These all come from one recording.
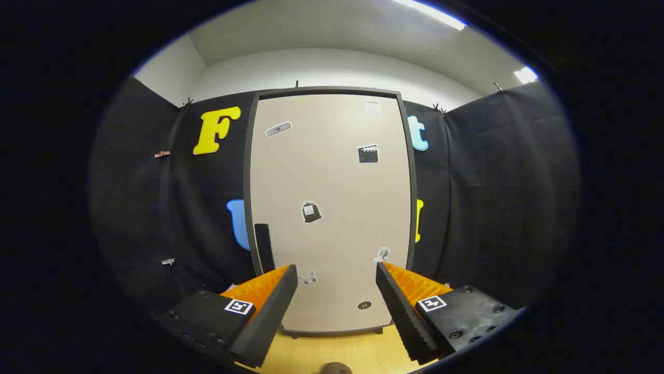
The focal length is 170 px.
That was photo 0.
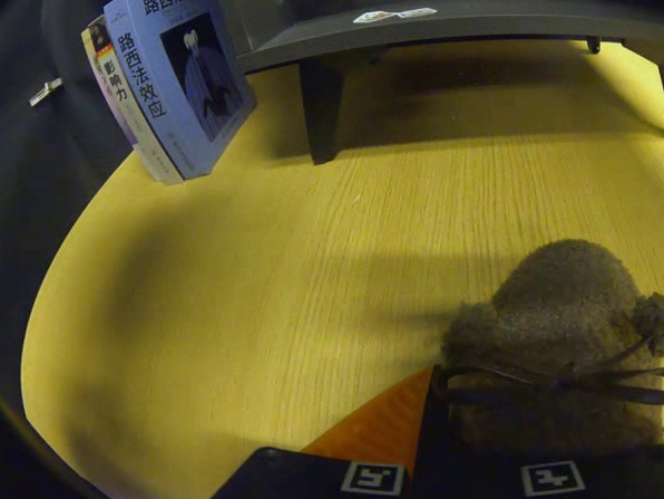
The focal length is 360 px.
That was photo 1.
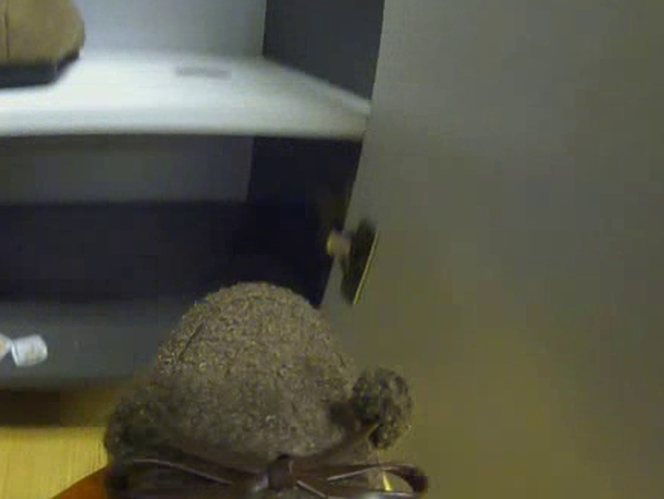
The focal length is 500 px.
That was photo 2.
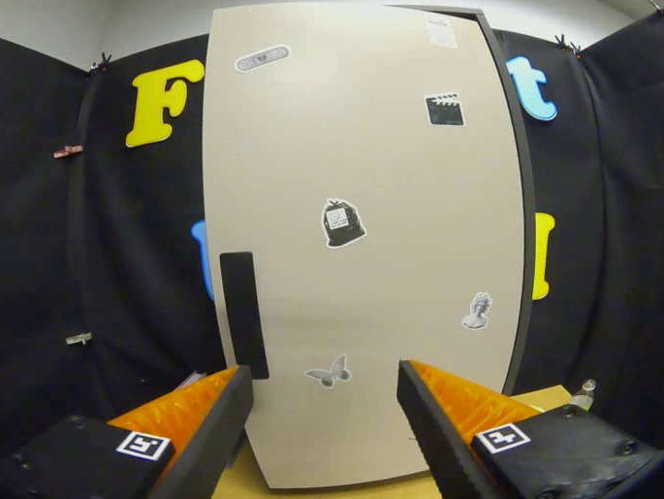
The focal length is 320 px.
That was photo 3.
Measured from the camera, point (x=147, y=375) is 79.0 cm away.
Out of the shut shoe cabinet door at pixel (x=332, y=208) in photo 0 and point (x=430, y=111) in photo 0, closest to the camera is the shut shoe cabinet door at pixel (x=332, y=208) in photo 0.
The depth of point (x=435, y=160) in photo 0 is 93.3 cm.
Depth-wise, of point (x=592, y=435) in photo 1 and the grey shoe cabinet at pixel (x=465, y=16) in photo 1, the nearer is point (x=592, y=435) in photo 1.
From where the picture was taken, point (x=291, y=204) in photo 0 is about 33.9 cm away.
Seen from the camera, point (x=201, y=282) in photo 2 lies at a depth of 41.5 cm.
